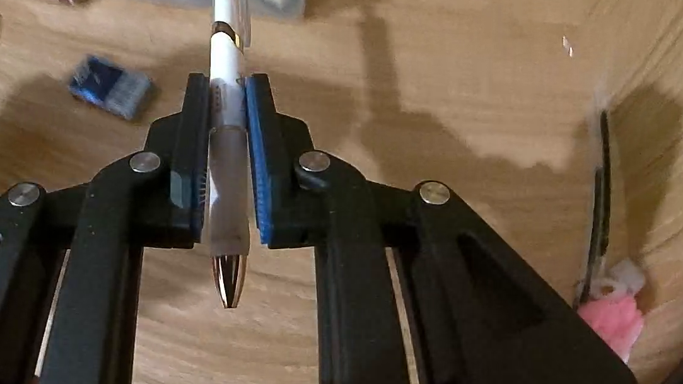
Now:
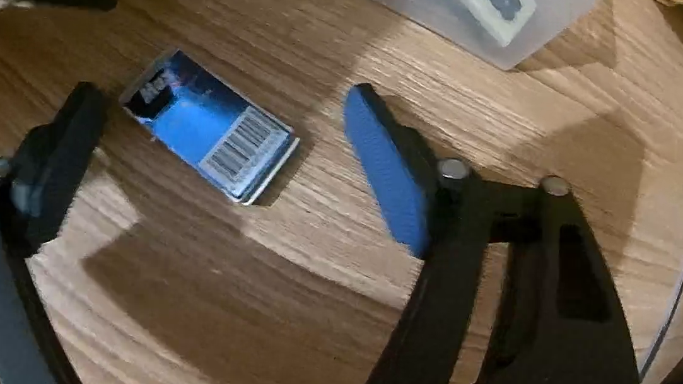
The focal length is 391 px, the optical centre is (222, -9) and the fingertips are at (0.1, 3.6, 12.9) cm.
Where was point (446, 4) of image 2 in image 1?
out of view
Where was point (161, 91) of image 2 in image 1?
[86, 78]
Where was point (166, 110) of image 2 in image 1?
[88, 85]
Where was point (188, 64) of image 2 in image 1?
[97, 63]
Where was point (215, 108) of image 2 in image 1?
[112, 78]
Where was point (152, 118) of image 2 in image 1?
[82, 91]
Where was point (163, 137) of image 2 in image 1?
[88, 98]
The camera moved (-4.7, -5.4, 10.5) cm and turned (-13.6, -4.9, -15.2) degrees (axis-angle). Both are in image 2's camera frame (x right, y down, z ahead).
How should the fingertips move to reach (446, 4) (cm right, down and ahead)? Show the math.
Match in image 1: out of view, so can't triangulate
Depth by eye ≈ 12.2 cm
Right of the camera ≈ 7.9 cm
Down from the camera ≈ 0.5 cm
Offset = (right, down, depth) - fingertips = (7.9, 0.5, 12.2) - (0.1, 3.6, 12.9) = (7.8, -3.1, -0.7) cm
Between the fingers? no
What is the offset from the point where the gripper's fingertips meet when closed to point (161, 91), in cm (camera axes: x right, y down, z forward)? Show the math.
Match in image 1: (86, 78)
Lens distortion: small
With the camera's turn undone = (86, 78) rotated by (13.6, 4.9, 15.2) degrees = (119, -49)
Parallax in y = -49 - 91 = -140 px
Pixels from centre = -49 - (-9) = -40 px
Depth = (focal length * move down - pixels from centre * move ahead) / parallax = (391 * (-5.4) - (-40) * 10.5) / (-140) = (-2111.4 - (-420)) / (-140) = -1691.4 / (-140) = 12.1 cm
Right of the camera ≈ -2.0 cm
Down from the camera ≈ 3.2 cm
Offset = (right, down, depth) - fingertips = (-2.0, 3.2, 12.1) - (0.1, 3.6, 12.9) = (-2.1, -0.4, -0.8) cm
Between the fingers? maybe
